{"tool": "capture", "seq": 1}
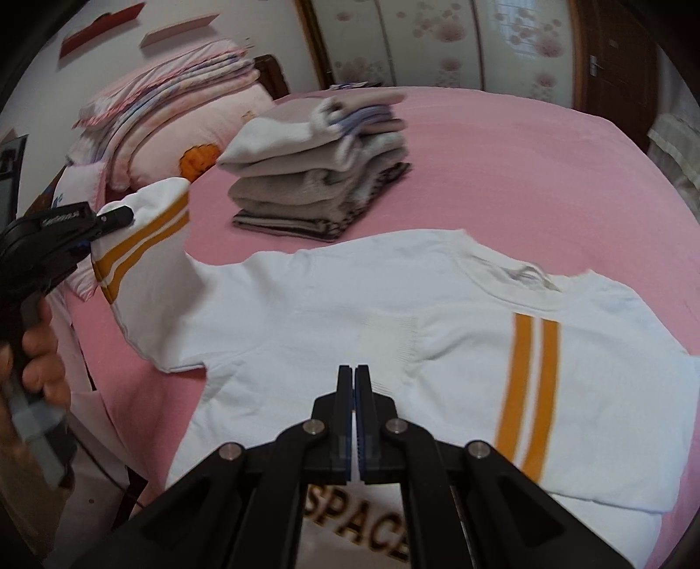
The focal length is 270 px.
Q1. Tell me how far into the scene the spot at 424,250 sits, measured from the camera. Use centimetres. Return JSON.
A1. {"value_cm": 27.8}

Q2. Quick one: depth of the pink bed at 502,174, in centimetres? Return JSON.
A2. {"value_cm": 36.9}

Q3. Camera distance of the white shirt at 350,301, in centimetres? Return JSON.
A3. {"value_cm": 26.4}

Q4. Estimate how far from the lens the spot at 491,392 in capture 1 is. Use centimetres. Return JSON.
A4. {"value_cm": 17.9}

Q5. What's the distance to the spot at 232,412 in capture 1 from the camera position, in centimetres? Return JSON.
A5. {"value_cm": 21.3}

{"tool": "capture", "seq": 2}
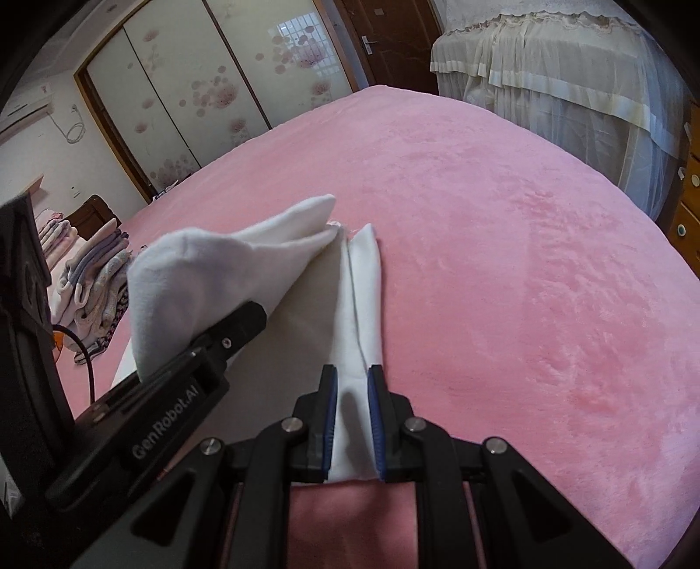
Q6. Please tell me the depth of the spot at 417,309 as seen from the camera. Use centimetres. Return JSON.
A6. {"value_cm": 16.8}

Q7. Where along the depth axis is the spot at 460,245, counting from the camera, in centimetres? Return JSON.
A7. {"value_cm": 18.7}

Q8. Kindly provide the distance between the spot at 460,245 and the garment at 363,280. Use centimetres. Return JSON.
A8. {"value_cm": 7.8}

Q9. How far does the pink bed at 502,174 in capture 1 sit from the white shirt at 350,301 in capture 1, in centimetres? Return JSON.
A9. {"value_cm": 35.7}

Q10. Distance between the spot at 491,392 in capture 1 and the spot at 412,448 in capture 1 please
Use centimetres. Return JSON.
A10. {"value_cm": 14.7}

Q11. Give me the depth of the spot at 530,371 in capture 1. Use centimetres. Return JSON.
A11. {"value_cm": 17.9}

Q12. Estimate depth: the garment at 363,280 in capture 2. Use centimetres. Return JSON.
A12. {"value_cm": 18.3}

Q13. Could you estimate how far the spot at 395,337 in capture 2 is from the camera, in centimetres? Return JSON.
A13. {"value_cm": 16.1}

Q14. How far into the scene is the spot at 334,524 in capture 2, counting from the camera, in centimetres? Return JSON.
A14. {"value_cm": 10.3}

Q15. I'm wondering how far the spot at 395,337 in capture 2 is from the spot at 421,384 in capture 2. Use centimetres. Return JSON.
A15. {"value_cm": 3.5}

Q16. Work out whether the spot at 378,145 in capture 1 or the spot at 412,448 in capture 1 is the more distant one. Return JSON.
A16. {"value": "spot at 378,145 in capture 1"}

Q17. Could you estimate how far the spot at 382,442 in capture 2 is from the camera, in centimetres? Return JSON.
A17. {"value_cm": 7.3}

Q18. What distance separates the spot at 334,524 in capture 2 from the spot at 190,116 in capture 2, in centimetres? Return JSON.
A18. {"value_cm": 248.0}

